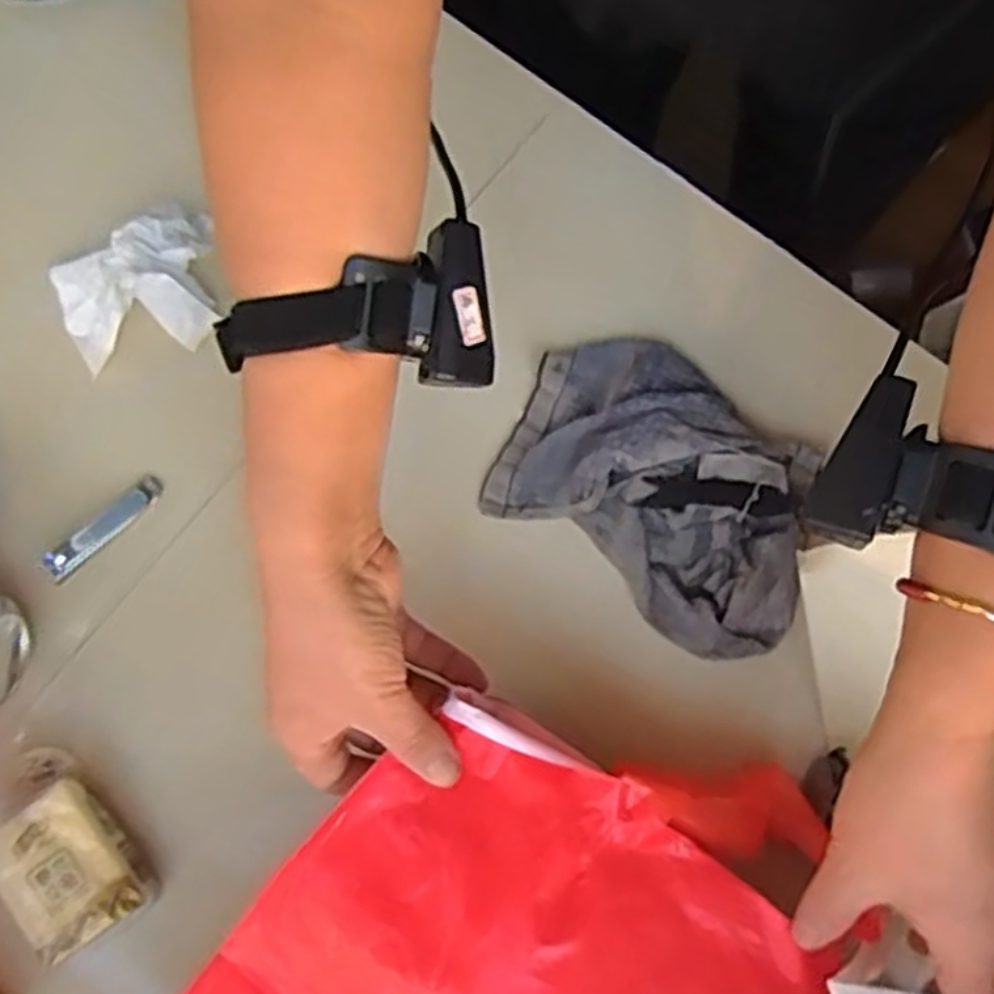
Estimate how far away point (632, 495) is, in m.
0.503
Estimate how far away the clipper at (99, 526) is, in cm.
53.1
